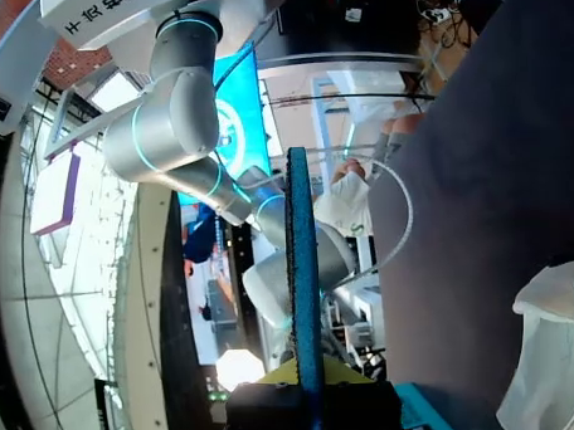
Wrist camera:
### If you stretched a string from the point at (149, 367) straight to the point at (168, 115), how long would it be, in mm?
about 6077 millimeters

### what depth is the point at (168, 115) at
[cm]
about 31.0 centimeters

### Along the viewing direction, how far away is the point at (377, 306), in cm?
about 232.7 centimeters

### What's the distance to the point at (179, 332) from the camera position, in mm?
about 5384 millimeters

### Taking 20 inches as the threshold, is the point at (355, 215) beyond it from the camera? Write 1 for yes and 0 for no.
1

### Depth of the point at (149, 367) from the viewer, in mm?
about 4505 millimeters

